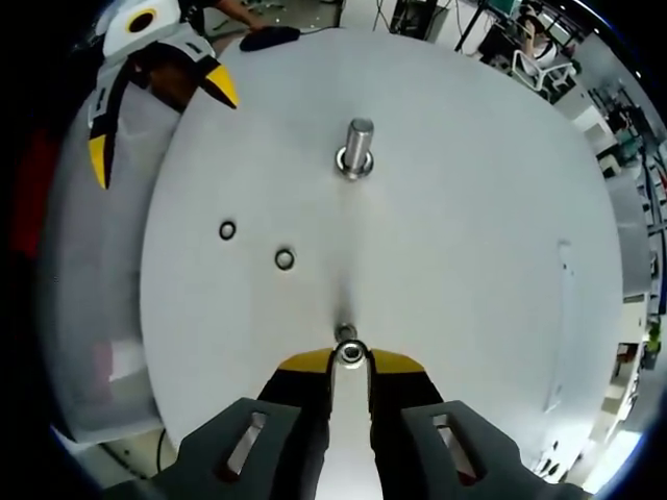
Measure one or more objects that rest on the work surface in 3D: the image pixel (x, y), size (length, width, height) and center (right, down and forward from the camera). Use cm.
silver metal cylinder: [360, 134]; [2.0, 1.9, 6.5]; [1.9, -8.3, 17.5] cm

